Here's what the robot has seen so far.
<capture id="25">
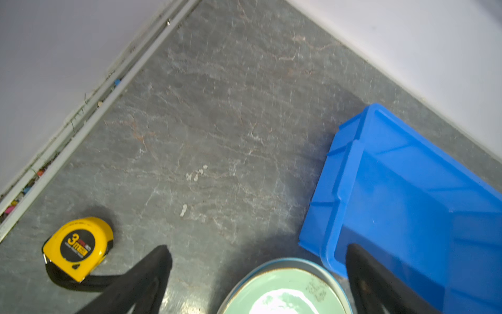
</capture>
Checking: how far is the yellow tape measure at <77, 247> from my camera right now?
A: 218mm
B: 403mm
A
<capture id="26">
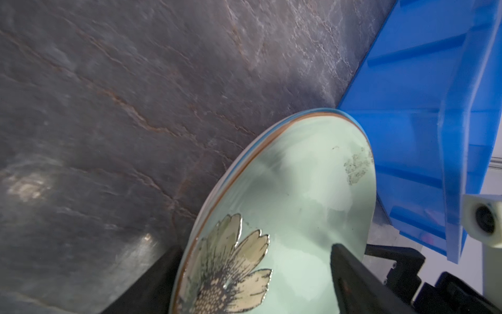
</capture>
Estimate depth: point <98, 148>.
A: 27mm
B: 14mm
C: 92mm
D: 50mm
C
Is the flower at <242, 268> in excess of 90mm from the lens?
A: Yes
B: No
A
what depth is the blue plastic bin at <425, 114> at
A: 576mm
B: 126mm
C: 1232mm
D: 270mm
B
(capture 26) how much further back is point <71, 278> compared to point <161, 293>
20mm
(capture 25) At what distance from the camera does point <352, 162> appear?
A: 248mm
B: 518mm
A
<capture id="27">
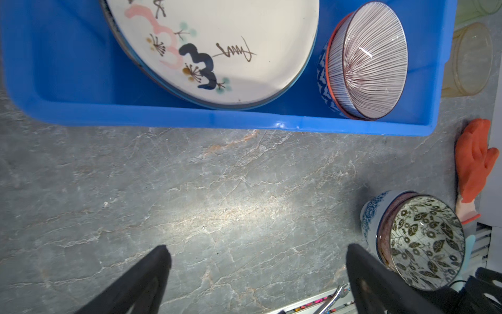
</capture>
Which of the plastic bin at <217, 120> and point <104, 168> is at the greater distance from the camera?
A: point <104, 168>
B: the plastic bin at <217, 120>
A
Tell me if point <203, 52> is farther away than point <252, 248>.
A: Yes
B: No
B
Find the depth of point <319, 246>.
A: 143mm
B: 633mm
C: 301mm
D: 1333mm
C
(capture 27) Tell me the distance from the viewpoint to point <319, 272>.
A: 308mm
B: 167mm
A
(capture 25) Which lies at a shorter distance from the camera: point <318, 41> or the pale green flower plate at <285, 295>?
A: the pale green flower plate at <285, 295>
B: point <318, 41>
A
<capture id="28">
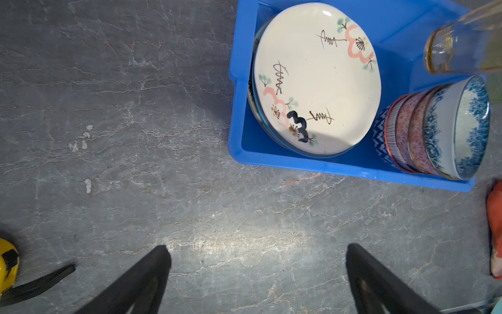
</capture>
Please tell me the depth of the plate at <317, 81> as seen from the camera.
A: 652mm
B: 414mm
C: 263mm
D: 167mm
C
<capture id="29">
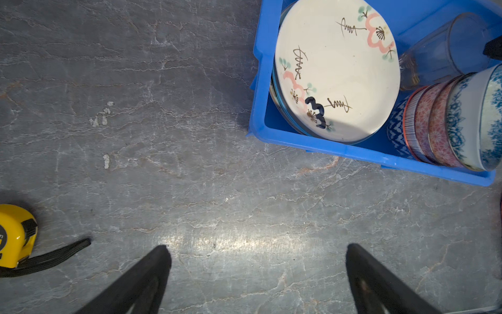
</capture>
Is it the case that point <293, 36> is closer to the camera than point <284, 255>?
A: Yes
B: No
A
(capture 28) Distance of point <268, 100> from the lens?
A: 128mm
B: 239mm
B
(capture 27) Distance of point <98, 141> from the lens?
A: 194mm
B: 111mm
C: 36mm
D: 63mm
A
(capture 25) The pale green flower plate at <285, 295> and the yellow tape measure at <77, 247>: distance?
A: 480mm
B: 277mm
B
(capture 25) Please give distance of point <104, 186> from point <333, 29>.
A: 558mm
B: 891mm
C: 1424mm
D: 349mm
A
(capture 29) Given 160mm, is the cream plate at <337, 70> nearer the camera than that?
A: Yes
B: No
B
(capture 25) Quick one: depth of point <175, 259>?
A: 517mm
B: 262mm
B
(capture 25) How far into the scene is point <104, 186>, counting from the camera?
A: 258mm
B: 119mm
A
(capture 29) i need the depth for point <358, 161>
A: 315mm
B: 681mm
A
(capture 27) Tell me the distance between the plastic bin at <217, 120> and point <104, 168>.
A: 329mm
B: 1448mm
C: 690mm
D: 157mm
D
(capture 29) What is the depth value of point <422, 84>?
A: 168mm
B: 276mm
B
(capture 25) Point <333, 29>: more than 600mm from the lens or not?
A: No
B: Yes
A
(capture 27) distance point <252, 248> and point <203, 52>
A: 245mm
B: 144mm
A
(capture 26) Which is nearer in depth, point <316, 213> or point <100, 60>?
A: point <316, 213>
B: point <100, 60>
B
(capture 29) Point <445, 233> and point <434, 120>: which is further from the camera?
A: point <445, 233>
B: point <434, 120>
A
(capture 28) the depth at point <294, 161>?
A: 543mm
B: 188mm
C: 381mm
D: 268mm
B
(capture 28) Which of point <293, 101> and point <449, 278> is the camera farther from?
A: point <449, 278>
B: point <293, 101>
A
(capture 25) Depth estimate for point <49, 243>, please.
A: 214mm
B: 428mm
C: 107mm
A
